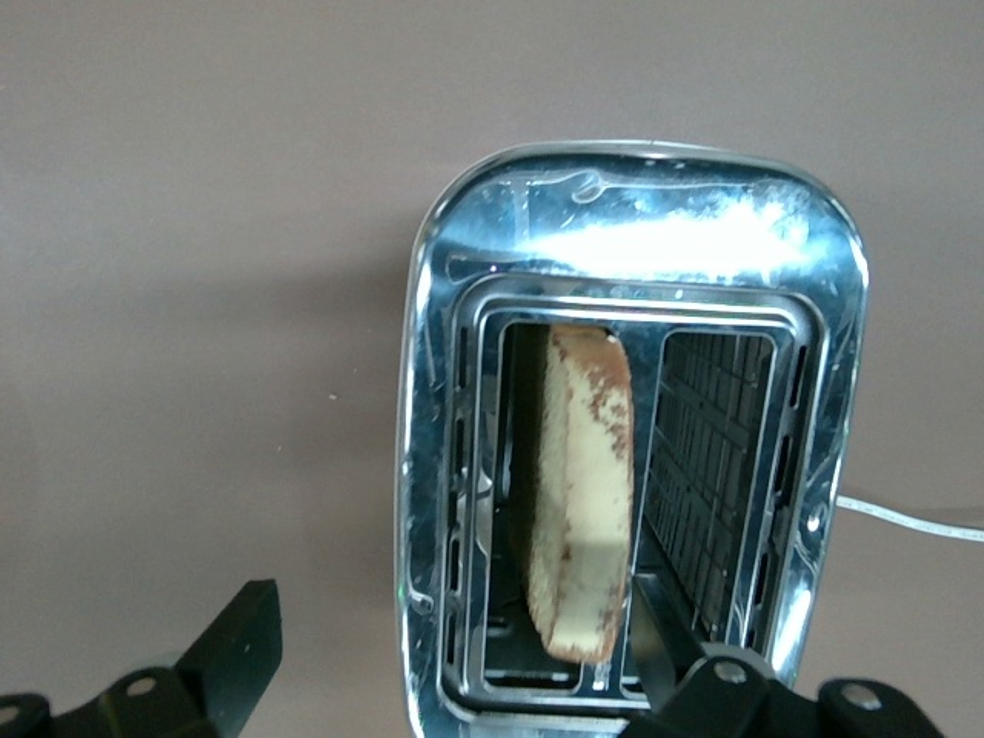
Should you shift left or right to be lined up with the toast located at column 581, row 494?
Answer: right
